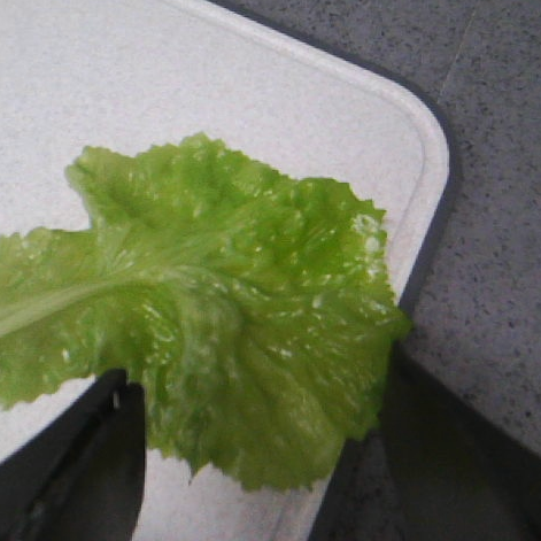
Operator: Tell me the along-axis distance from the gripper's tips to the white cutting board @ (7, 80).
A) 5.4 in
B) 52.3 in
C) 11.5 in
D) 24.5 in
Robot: A)
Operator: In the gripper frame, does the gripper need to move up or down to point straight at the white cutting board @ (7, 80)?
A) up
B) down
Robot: A)
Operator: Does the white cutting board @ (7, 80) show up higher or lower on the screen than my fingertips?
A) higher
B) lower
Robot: A)
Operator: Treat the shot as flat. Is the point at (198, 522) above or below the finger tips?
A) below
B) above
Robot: A)
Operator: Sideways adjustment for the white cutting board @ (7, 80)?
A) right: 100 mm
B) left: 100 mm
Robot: B)
